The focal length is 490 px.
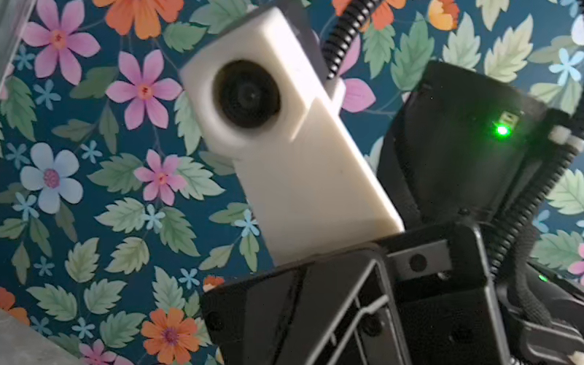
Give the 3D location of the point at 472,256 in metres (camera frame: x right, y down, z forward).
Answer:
(0.057, 0.023, 0.161)

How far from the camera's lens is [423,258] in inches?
6.51

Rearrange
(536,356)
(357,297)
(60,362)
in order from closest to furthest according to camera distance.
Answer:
(357,297) → (536,356) → (60,362)

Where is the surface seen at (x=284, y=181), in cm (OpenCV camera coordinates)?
(-0.3, 0.1, 16.9)

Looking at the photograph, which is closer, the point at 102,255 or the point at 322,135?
the point at 322,135

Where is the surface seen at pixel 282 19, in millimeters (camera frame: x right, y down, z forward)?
(-4, -42, 152)

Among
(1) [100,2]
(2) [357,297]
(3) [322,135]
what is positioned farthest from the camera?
(1) [100,2]

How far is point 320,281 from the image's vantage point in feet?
0.486

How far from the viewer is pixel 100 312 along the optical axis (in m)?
0.691

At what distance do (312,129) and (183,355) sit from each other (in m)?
0.618

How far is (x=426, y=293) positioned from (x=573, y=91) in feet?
1.866

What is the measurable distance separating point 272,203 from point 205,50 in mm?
51

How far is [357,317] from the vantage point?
138 millimetres

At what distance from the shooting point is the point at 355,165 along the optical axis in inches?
6.54

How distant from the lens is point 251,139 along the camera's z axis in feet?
0.528

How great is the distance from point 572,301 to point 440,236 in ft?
0.456

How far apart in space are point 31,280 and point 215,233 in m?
0.286

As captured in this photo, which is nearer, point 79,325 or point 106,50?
point 106,50

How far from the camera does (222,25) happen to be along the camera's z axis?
25.21 inches

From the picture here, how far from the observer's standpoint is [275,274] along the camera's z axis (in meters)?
0.167

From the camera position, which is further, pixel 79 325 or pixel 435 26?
pixel 79 325

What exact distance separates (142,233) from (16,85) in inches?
9.44

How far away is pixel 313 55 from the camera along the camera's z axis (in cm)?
16.2
